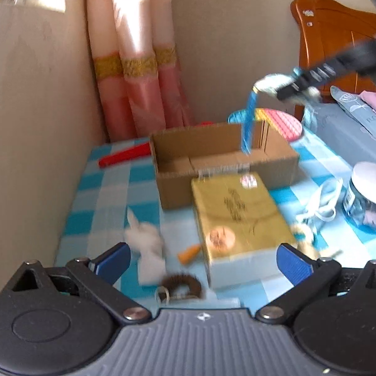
the white-lidded jar seen at (372, 196) camera range: 24.2 cm.
measured depth of the gold box seen at (236, 217): 24.5 cm.
the open cardboard box seen at (221, 158) depth value: 44.6 cm.
depth reading for the white tissue seen at (147, 245): 26.9 cm.
the pouch seen at (271, 82) depth: 23.9 cm.
